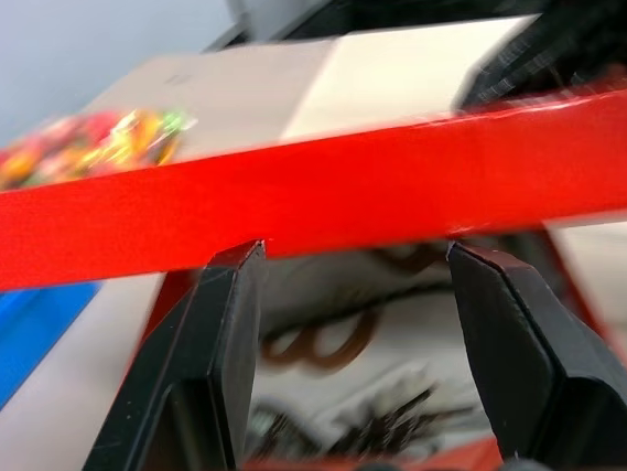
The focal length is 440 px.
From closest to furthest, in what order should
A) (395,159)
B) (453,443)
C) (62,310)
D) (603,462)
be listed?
(603,462) → (395,159) → (453,443) → (62,310)

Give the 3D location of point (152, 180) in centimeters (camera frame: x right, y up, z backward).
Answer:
(-4.7, 1.6, -12.7)

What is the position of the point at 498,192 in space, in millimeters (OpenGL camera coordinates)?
(47, 11, -110)

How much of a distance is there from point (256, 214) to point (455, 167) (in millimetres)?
55

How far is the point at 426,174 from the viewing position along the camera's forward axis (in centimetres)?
11.1

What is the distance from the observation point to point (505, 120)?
10.6cm

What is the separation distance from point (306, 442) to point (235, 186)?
15.4cm

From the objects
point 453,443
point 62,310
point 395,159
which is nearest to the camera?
point 395,159

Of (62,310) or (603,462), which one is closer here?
(603,462)

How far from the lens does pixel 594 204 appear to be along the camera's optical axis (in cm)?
10.8

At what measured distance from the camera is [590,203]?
0.356 ft

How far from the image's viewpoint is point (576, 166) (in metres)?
0.106

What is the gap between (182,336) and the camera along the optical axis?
0.065 m

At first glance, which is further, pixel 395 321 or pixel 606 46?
pixel 395 321

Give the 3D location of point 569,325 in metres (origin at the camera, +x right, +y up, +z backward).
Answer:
(0.039, -0.014, -0.064)

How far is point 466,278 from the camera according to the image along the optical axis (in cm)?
9.3

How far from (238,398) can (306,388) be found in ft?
0.594

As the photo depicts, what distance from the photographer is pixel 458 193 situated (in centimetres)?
11.1

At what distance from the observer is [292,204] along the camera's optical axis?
11.8 cm

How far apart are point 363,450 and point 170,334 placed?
0.570ft

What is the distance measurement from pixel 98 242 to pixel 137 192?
20 millimetres

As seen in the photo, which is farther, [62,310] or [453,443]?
[62,310]

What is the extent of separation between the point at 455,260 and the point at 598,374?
0.143 feet
